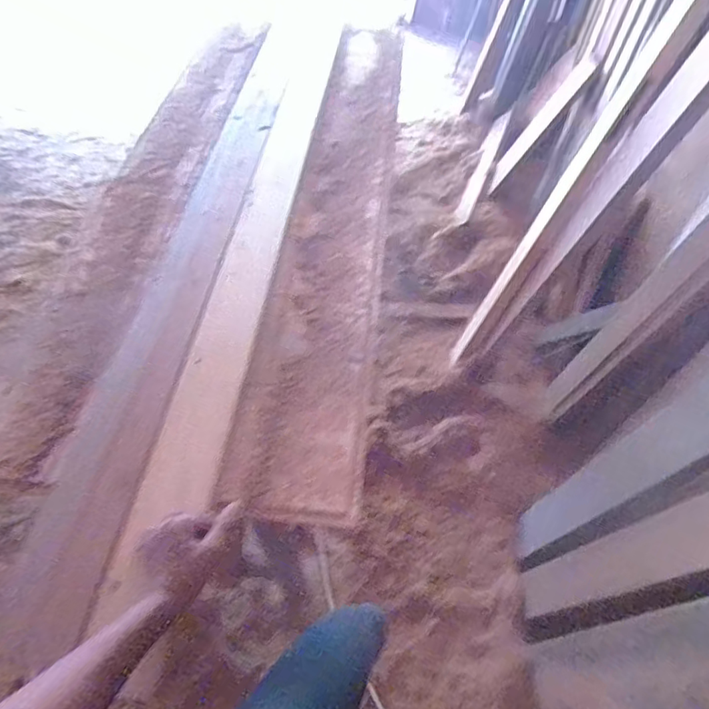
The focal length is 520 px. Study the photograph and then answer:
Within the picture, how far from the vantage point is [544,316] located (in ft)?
5.080

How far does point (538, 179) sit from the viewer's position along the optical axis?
1.779 metres

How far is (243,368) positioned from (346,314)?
0.671 ft

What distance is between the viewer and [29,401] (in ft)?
2.484

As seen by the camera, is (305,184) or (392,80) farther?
(392,80)

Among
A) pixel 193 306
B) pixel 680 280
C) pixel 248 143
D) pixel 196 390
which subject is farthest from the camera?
pixel 248 143

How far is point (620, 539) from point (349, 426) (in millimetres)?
560

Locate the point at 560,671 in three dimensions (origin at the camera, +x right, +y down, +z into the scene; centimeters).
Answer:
(40.6, 62.5, 103.4)

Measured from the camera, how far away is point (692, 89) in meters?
0.849

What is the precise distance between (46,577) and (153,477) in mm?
160

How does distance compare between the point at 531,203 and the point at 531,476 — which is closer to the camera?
the point at 531,476

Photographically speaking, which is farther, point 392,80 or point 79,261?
point 392,80

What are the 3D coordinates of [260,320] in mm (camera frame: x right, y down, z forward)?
(-156, -57, 874)

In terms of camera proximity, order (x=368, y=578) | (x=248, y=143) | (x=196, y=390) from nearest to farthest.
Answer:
(x=196, y=390) < (x=248, y=143) < (x=368, y=578)

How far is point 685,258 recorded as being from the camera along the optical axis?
1019 mm

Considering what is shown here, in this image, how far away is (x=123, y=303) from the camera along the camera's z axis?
896 millimetres

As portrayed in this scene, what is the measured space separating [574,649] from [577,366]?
2.234 feet

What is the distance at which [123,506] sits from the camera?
2.119ft

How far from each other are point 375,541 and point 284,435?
704mm

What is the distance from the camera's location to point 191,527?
0.592 metres

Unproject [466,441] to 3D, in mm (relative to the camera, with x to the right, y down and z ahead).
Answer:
(309, 239, 1438)

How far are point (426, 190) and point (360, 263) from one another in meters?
1.122

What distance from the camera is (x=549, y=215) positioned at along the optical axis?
121.1 centimetres
